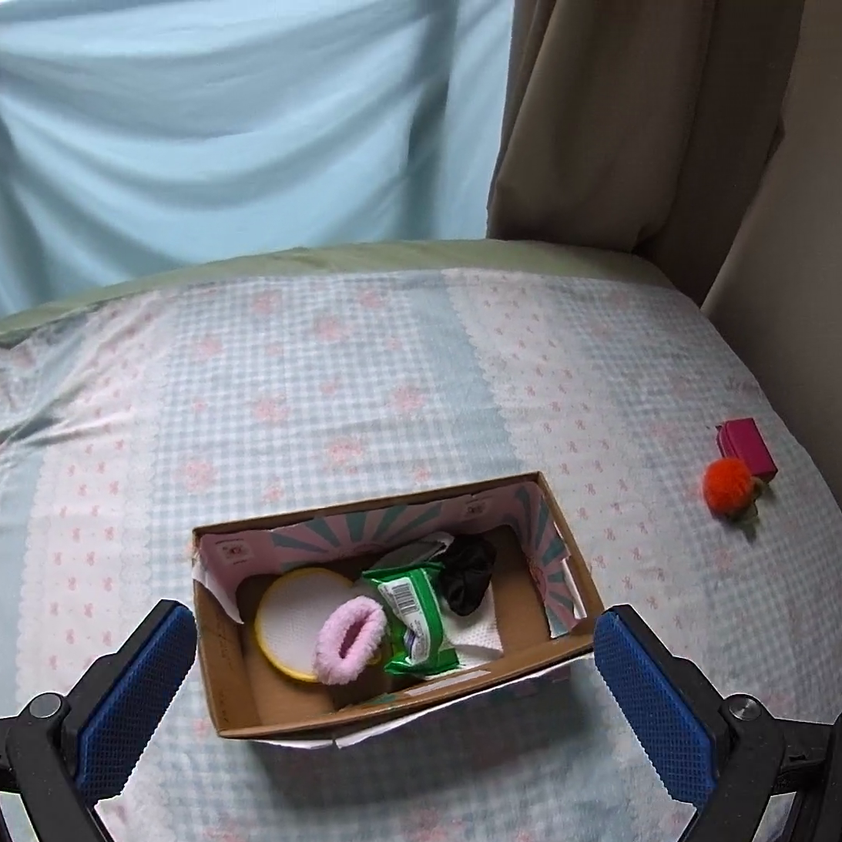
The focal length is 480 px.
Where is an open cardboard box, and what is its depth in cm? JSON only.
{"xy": [236, 679], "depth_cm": 35.2}
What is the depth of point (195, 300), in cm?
66.5
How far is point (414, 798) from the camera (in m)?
0.344
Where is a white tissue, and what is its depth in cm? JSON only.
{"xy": [478, 636], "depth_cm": 41.4}
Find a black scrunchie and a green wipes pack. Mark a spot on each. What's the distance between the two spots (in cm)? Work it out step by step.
Black scrunchie: pixel (467, 578), depth ≈ 42.0 cm
Green wipes pack: pixel (413, 617), depth ≈ 38.4 cm
Offset in the image plane ≈ 5.6 cm
Depth offset = 42.0 − 38.4 = 3.6 cm
Straight-line distance = √(offset in the image plane² + depth offset²) = √(5.6² + 3.6²) = 6.7 cm
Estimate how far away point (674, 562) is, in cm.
48.7
